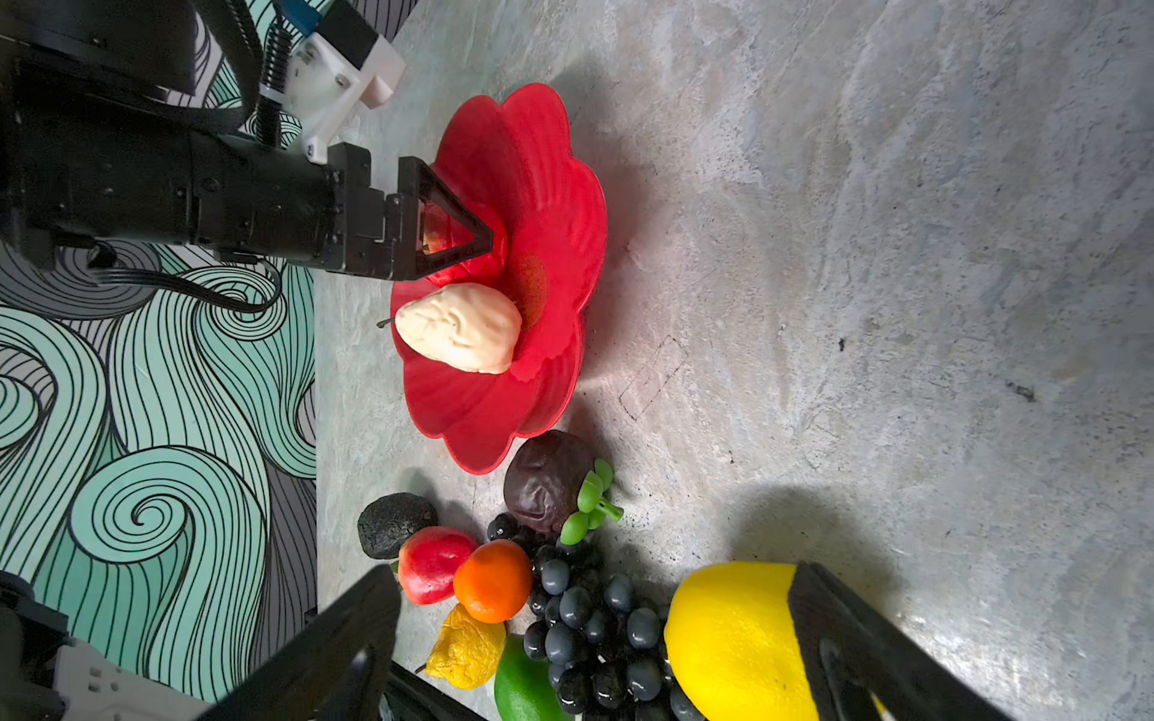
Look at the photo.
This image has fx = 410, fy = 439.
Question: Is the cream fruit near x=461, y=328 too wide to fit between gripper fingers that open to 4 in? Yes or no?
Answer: no

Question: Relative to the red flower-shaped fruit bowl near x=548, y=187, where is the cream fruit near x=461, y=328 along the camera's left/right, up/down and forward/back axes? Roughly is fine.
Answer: left: 2 in / down: 4 in / back: 1 in

